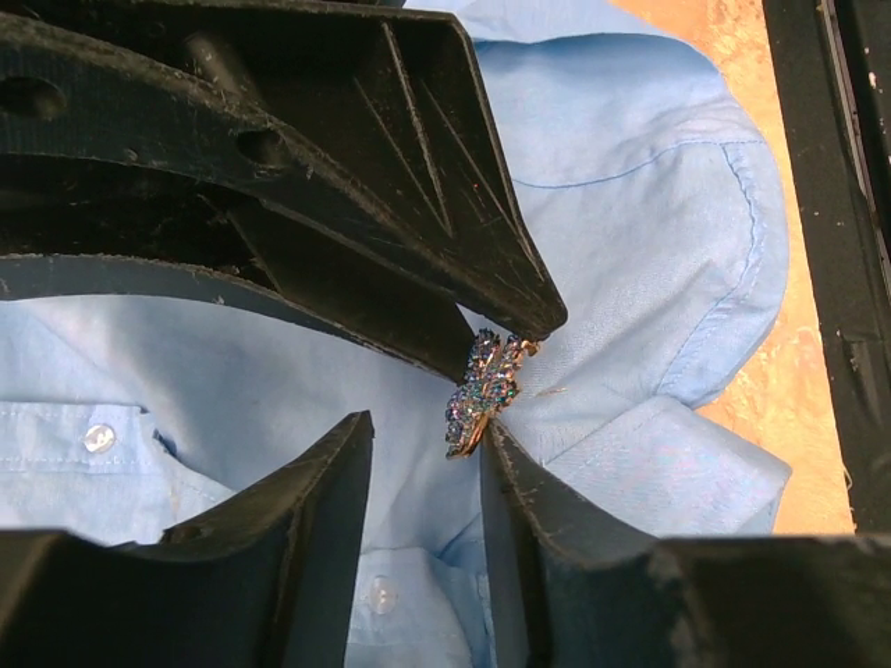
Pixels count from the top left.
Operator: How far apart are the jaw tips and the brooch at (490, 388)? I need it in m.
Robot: 0.022 m
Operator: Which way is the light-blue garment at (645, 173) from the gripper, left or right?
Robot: right
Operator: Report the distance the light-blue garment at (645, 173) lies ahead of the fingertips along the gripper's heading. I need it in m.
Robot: 0.132 m
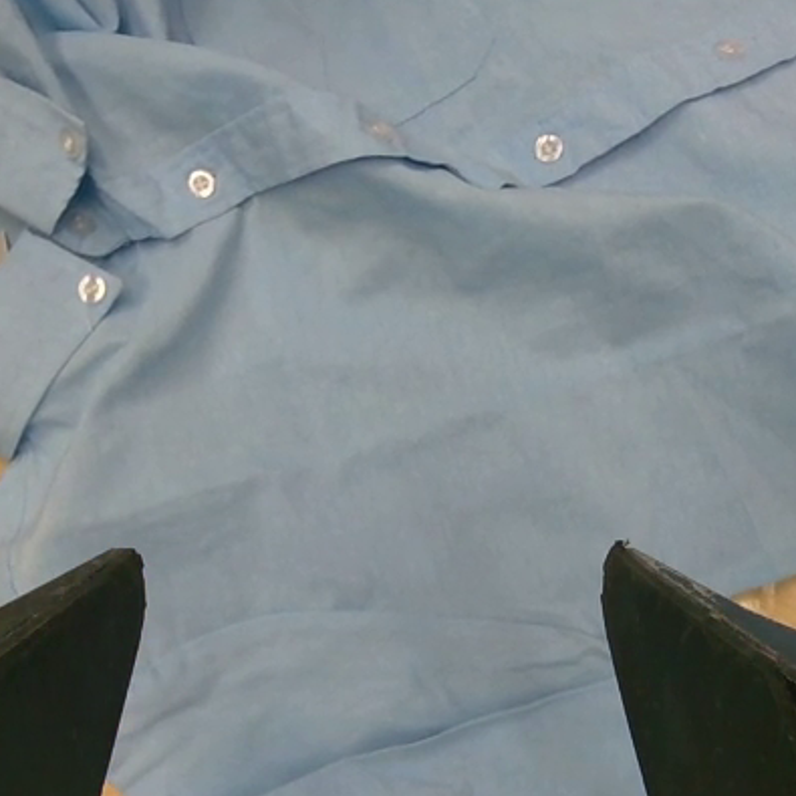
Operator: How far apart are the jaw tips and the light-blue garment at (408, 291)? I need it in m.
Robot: 0.198 m
